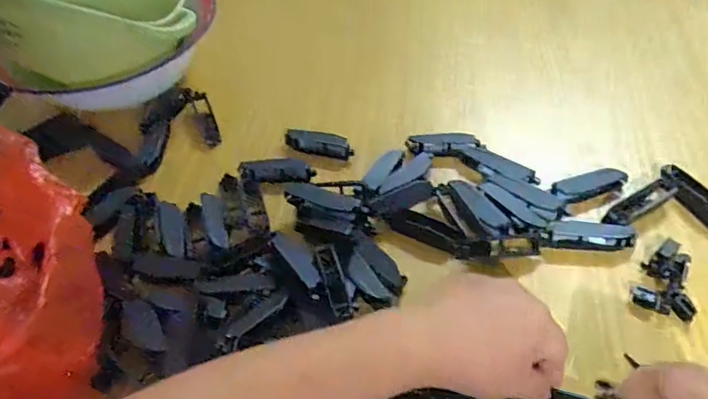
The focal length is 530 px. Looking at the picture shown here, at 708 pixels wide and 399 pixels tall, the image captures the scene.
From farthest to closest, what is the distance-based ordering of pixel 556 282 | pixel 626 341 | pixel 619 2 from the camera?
pixel 619 2 > pixel 556 282 > pixel 626 341

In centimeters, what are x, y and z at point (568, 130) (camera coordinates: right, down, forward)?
(21.7, -7.0, 53.9)

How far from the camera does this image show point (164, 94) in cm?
60.0

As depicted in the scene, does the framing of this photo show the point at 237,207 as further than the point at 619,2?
No

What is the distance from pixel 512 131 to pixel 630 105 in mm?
134

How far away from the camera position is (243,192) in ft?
1.640

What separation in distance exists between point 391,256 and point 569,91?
0.990 ft

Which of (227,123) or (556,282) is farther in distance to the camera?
(227,123)

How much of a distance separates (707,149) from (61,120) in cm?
65.4

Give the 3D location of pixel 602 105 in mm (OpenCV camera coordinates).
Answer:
(262, -99, 561)

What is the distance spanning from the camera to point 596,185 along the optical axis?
47.7cm

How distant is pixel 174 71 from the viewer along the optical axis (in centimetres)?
59.5

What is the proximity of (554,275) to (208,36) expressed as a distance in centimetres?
44.3

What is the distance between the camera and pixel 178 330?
1.292ft

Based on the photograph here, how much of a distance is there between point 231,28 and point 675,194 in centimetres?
48.9

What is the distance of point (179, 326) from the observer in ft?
1.297

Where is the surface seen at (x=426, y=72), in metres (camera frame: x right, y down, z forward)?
(0.088, -0.152, 0.640)

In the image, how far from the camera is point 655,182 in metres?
0.474

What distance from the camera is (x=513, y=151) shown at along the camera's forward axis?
0.519 m

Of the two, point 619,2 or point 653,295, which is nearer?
point 653,295

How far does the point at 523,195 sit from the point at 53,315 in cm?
38.0

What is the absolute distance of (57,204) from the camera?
0.397m

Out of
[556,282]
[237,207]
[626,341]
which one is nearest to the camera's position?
[626,341]
